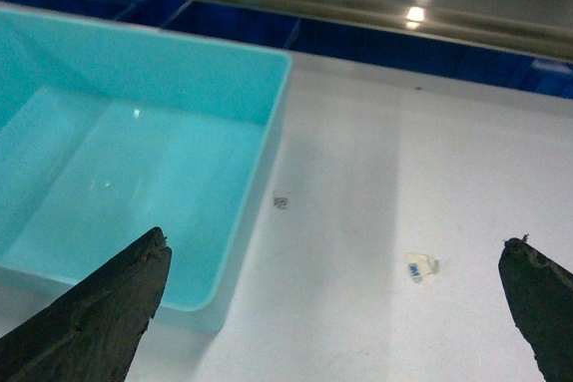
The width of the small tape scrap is twenty-seven millimetres.
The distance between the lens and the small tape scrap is three hundred fifty millimetres.
